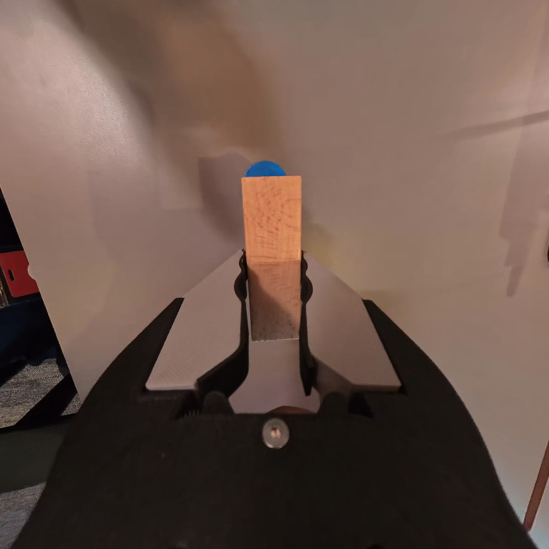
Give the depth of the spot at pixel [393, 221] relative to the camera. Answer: 220 millimeters.
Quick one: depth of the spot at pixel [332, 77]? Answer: 184 millimeters.
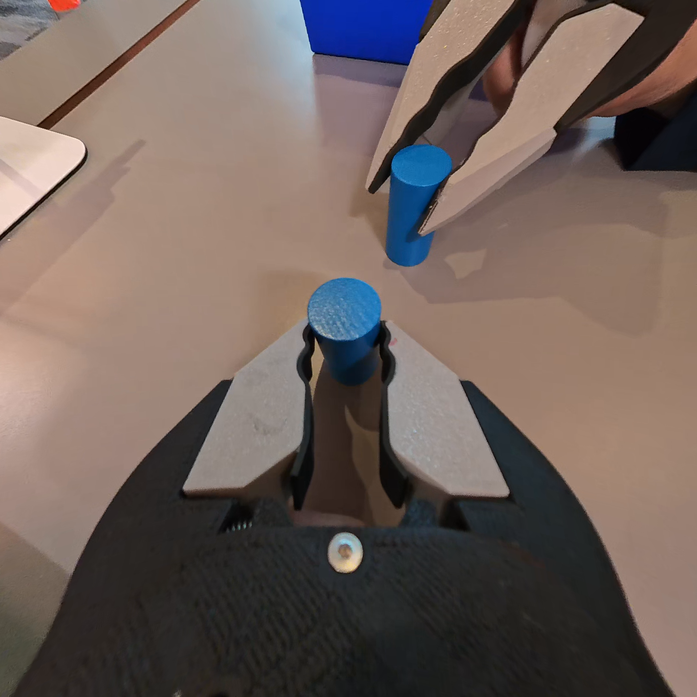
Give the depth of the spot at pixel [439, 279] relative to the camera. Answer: 188 millimeters.
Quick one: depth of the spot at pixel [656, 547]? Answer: 126 millimeters.
